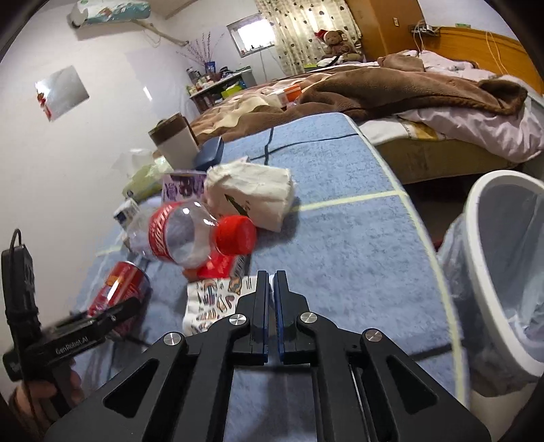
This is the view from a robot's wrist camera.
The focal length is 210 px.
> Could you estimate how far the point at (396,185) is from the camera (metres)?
0.190 metres
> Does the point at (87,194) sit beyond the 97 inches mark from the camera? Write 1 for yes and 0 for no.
0
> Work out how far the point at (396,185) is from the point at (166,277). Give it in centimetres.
28.0 centimetres
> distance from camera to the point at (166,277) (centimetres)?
22.4 centimetres
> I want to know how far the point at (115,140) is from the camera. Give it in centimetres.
118.7 centimetres
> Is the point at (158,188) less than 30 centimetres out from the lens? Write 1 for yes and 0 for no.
0
